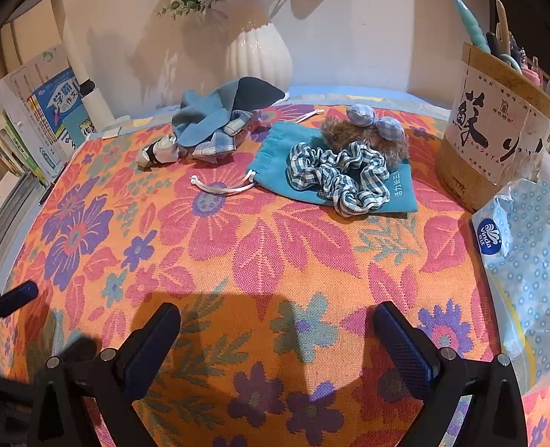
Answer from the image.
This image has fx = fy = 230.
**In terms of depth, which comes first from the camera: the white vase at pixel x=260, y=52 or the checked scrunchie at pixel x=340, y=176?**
The checked scrunchie.

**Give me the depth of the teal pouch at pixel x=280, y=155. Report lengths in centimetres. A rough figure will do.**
18 cm.

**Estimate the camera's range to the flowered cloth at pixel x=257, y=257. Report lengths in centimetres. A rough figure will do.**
14 cm.

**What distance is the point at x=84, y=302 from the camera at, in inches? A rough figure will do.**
5 in.

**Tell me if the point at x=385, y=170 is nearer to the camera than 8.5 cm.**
No.

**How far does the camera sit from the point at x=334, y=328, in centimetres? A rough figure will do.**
10 cm.

